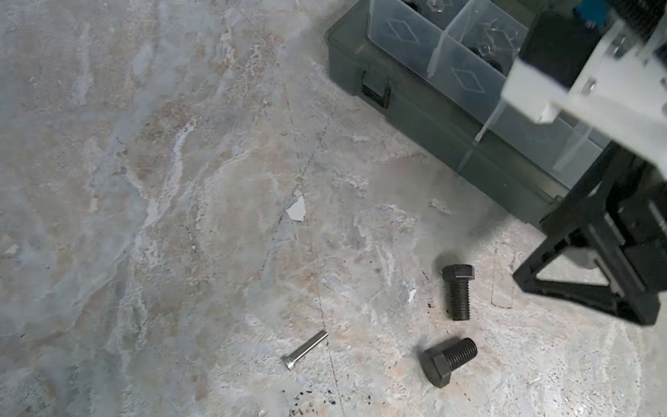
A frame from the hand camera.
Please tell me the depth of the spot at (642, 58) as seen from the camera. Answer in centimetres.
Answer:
13.7 centimetres
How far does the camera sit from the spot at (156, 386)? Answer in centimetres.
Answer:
27.9 centimetres
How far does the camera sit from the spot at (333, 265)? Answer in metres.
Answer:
0.315 metres
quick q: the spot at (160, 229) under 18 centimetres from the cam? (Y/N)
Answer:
N
